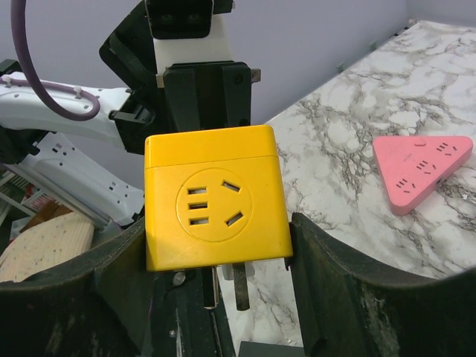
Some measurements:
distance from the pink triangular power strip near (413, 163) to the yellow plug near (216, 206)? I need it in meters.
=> 0.422 m
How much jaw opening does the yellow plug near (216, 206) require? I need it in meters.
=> 0.057 m
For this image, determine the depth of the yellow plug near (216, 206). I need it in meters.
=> 0.117 m
